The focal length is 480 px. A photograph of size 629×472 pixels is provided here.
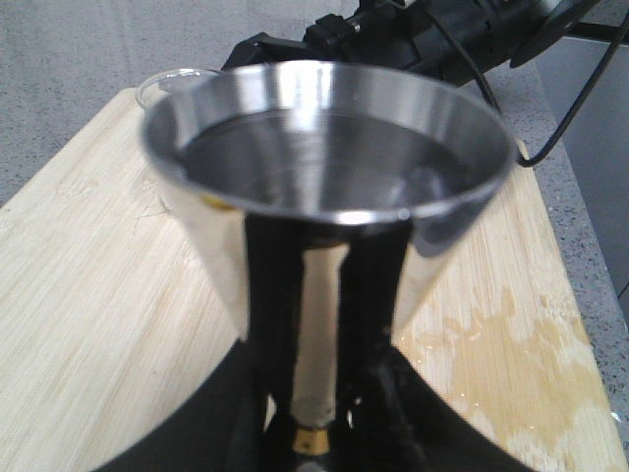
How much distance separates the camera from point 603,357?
0.219 meters

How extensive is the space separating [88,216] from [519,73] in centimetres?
38.6

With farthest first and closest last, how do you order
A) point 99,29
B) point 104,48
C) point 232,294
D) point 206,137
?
point 99,29 → point 104,48 → point 206,137 → point 232,294

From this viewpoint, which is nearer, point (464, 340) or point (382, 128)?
point (382, 128)

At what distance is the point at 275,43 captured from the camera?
26.5 centimetres

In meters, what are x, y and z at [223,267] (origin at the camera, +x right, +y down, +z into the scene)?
(-0.013, 0.007, 0.068)

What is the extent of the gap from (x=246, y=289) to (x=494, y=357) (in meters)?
0.159

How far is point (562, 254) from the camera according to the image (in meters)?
0.268

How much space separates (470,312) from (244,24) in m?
0.399

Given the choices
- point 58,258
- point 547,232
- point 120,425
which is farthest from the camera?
point 547,232

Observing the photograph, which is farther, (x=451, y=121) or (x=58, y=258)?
(x=58, y=258)

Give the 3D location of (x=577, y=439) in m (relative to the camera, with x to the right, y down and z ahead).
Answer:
(0.092, 0.078, 0.171)

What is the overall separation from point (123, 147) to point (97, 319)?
0.414ft

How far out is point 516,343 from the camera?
0.200 m

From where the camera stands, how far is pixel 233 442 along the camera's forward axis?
6.1 cm

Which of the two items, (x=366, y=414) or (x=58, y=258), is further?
(x=58, y=258)

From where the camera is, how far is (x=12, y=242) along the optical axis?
228mm

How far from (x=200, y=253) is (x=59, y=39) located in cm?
45.4

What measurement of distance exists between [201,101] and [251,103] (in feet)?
0.036

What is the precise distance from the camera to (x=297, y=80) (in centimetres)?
10.4

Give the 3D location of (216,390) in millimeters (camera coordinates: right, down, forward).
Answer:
(-15, 26, 74)

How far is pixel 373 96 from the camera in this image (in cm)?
10.6

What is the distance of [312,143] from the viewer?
10.9 cm
